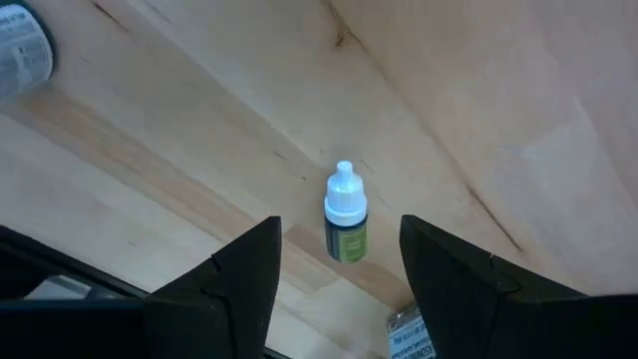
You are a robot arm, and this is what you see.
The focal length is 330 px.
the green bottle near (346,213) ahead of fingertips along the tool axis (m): 0.022
